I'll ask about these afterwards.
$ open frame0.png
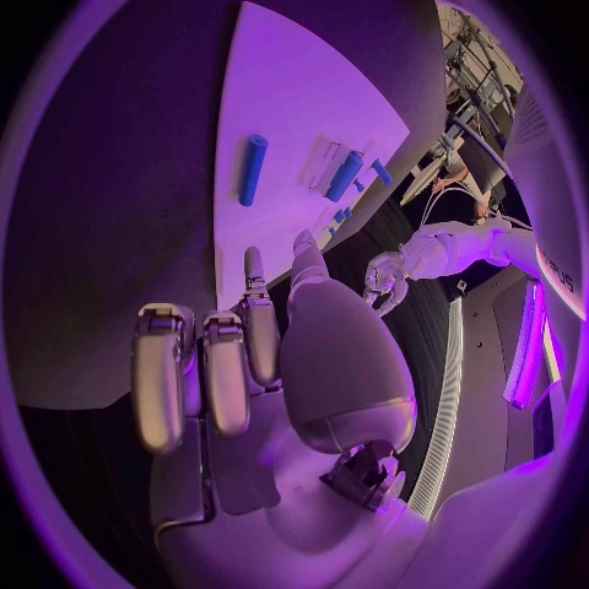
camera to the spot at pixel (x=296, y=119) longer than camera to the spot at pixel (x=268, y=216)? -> No.
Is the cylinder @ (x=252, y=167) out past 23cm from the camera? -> No.
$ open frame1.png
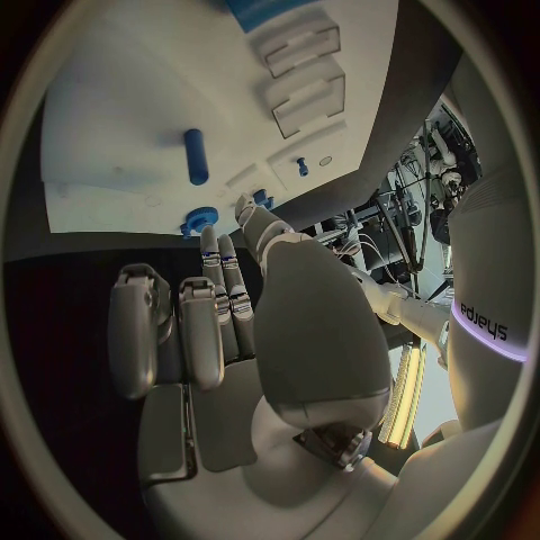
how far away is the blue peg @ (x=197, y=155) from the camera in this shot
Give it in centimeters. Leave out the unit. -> 9.7
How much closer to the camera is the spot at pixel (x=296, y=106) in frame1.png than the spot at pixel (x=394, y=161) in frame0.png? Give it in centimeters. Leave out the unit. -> 22.4
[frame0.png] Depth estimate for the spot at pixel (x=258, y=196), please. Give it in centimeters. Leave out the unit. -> 15.9
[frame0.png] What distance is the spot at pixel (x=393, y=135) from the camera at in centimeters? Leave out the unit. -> 21.2
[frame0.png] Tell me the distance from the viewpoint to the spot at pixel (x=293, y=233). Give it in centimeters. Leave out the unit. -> 29.5
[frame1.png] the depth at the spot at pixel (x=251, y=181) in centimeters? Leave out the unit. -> 21.8
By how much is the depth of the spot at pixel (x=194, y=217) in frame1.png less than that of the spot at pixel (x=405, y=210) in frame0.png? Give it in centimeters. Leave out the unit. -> 159.6
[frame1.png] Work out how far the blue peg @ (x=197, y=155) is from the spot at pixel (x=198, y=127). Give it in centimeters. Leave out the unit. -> 3.6
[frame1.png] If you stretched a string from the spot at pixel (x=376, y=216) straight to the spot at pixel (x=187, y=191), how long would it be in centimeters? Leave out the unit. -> 164.0
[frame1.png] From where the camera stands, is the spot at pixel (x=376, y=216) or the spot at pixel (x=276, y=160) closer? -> spot at pixel (x=276, y=160)
